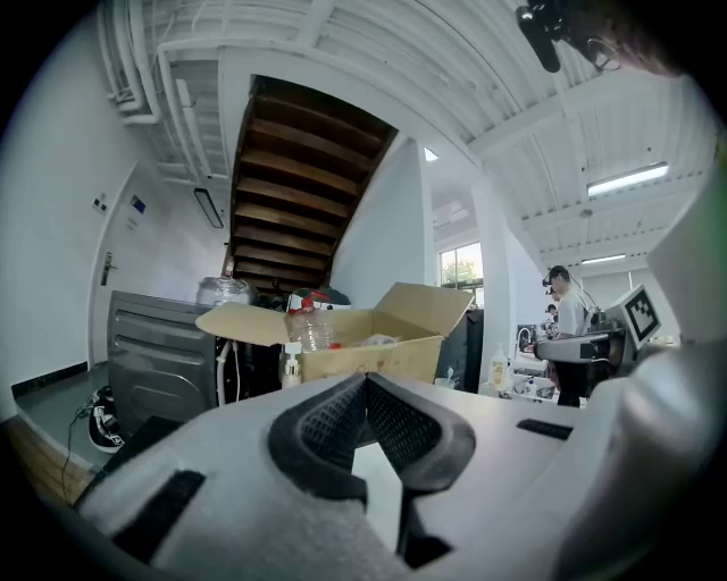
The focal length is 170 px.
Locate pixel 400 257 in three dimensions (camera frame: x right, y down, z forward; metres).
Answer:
(0.262, -0.235, 1.212)

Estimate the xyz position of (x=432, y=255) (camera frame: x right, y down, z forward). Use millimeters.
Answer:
(433, -214, 1037)

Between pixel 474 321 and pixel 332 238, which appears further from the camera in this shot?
pixel 332 238

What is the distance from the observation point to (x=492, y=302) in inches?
51.72

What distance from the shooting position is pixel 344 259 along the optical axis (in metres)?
2.214

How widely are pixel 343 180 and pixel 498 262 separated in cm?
166.9

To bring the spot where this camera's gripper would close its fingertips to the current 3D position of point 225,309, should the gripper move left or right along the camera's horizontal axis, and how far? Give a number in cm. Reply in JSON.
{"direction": "left", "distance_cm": 50.9}

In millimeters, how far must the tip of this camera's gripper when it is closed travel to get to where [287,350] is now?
317

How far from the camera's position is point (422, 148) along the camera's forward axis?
1186 mm

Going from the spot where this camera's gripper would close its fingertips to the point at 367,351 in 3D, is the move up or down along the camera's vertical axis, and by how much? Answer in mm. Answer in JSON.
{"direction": "down", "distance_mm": 125}

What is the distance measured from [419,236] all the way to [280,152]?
4.766ft

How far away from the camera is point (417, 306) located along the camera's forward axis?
861 mm

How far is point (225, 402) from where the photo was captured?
459mm

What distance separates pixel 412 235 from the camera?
1.121 m

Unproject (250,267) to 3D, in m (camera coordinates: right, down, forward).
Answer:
(-1.543, -0.302, 2.069)

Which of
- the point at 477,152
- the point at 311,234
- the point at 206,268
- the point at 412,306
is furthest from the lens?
the point at 206,268

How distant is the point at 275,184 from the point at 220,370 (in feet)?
5.539

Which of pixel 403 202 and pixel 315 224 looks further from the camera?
pixel 315 224

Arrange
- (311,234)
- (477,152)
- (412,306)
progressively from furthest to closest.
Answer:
(311,234), (477,152), (412,306)

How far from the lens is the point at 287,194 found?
4.902 ft

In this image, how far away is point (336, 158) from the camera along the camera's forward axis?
1.319m

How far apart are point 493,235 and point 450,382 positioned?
146.9 centimetres

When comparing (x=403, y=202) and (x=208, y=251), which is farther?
(x=208, y=251)

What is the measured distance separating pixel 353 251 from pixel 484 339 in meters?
1.640

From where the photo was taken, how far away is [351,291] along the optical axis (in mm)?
1865

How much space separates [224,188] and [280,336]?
286.2 centimetres

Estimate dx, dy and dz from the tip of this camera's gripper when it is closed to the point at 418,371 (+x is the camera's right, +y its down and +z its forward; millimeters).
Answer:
(189, 246, 461)
